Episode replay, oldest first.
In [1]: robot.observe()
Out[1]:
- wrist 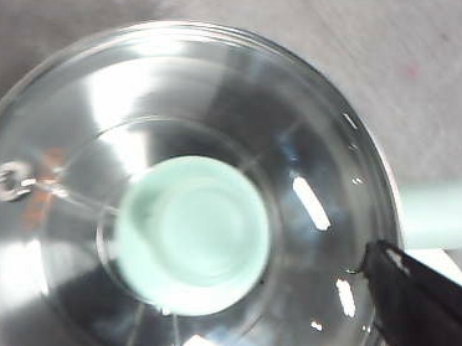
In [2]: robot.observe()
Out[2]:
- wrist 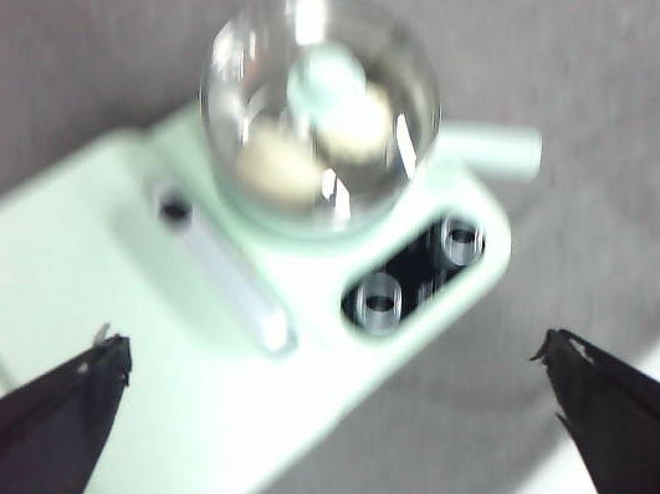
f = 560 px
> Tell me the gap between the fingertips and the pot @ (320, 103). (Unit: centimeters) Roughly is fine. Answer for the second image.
From the end effector fingertips to the pot @ (320, 103) it is 23 cm.
